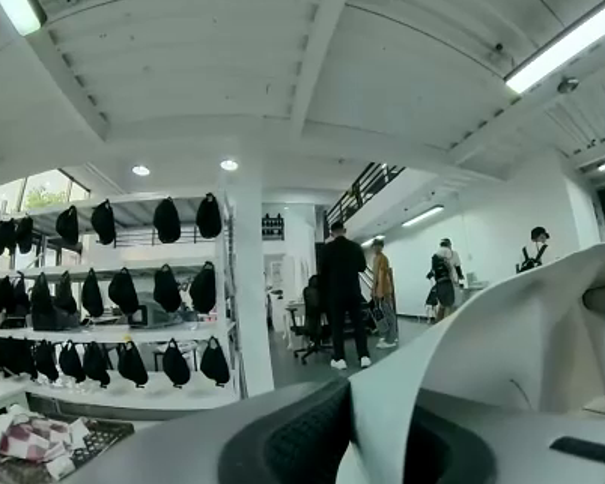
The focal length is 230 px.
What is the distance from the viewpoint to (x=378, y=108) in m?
1.966

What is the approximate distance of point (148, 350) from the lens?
2.203m

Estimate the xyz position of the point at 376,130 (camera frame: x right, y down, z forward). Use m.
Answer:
(0.762, -1.229, 2.268)

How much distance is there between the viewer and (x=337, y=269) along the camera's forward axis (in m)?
2.594

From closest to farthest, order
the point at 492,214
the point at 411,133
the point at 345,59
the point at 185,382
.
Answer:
the point at 185,382, the point at 345,59, the point at 411,133, the point at 492,214

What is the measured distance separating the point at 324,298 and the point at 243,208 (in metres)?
1.498

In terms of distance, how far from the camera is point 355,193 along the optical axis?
548.4 cm

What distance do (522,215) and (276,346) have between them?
14.574ft

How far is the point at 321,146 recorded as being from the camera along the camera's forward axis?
2.181 metres

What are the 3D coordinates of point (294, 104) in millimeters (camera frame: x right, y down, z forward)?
(-100, -1190, 1861)

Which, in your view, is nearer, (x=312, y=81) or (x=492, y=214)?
(x=312, y=81)

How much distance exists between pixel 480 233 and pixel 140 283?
4.579m

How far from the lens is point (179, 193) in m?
1.351

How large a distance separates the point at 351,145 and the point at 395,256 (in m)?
4.154

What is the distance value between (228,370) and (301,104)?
1.991 m

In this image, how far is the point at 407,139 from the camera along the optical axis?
2371 mm

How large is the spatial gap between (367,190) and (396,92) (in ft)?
11.427

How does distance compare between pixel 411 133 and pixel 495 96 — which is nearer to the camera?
pixel 495 96

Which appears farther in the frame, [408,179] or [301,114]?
[408,179]

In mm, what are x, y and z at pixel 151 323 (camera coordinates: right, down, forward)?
(-1051, 526, 1392)

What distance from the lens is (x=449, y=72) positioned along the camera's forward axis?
142.2 cm

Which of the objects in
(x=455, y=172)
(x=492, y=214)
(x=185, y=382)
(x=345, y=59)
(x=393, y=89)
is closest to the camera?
(x=185, y=382)

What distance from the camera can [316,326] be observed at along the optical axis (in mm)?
2689
